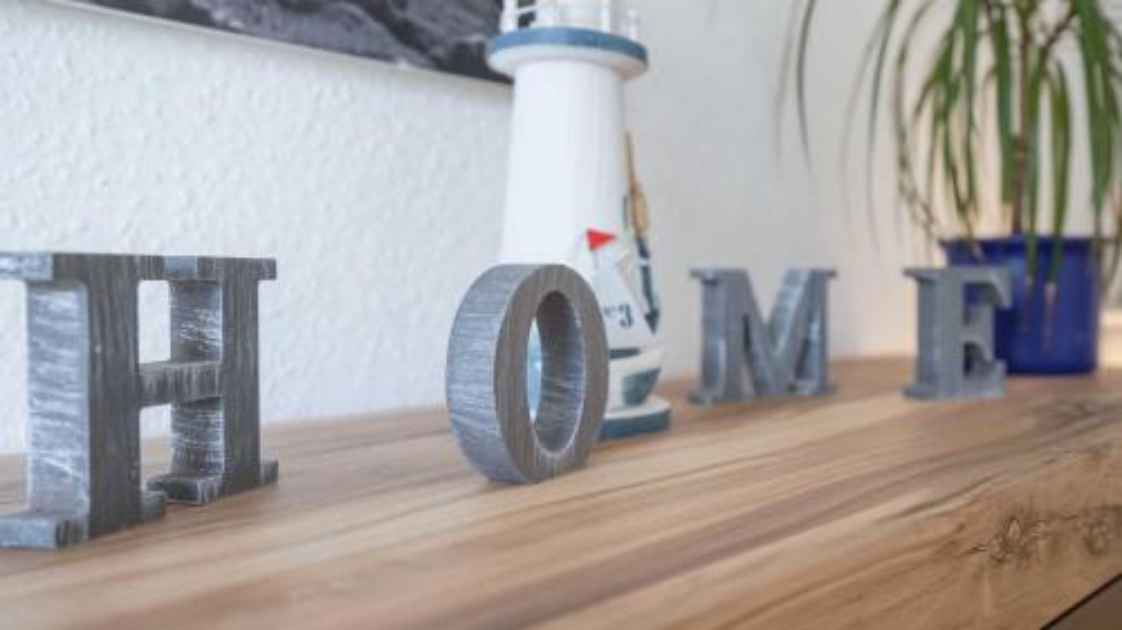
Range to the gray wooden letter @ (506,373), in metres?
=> 0.822m
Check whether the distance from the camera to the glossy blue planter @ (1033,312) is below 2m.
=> yes
